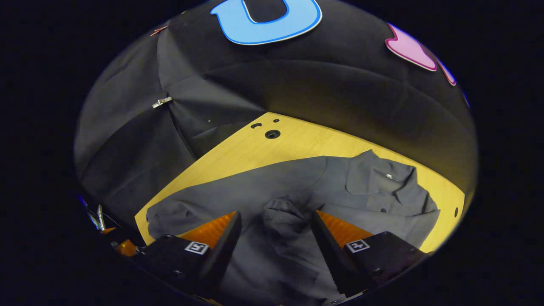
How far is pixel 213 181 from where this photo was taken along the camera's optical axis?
32.5cm

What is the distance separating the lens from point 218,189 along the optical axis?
0.304 metres

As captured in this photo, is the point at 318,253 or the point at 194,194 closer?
the point at 318,253

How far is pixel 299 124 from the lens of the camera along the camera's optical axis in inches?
19.34

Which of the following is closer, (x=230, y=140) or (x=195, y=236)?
(x=195, y=236)

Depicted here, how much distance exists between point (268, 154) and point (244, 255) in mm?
307

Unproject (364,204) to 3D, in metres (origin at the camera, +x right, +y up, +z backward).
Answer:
(0.194, -0.114, -0.224)

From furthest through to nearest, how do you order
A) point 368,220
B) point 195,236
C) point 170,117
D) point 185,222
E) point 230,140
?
point 170,117 → point 230,140 → point 185,222 → point 368,220 → point 195,236

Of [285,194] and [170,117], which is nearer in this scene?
[285,194]

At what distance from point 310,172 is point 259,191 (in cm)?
13.0

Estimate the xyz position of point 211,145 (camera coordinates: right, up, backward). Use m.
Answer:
(-0.365, 0.076, -0.742)

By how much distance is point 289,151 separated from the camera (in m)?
0.396

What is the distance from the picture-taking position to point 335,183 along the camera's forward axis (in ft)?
0.919

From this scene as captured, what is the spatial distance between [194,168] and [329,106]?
1.586ft

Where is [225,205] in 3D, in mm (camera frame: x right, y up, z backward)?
(-105, -121, -269)

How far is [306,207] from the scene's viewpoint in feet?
0.809

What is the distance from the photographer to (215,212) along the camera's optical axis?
25.3 centimetres

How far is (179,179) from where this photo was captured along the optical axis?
0.378 metres

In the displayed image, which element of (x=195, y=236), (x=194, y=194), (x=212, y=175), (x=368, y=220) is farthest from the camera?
(x=212, y=175)

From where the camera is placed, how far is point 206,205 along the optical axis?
0.879 feet

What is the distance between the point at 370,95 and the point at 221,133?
2.215ft

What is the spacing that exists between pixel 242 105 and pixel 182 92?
35.2 cm

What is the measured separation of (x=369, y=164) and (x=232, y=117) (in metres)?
0.601
